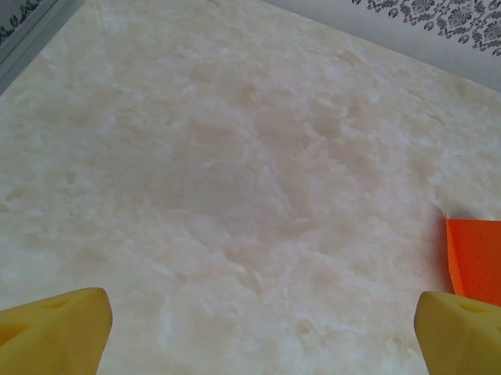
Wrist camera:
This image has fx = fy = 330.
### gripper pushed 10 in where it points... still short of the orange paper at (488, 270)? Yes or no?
No

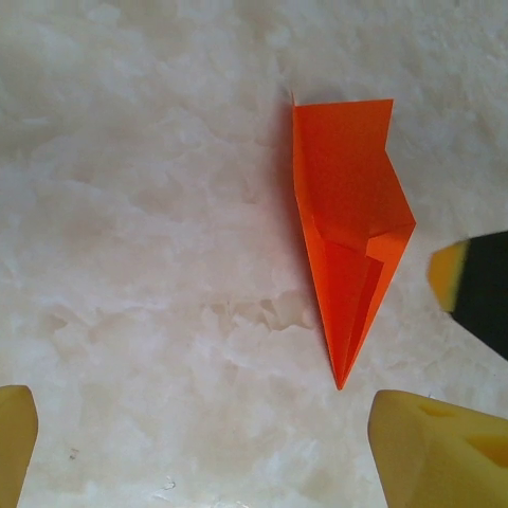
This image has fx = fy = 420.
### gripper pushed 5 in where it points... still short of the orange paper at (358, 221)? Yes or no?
Yes

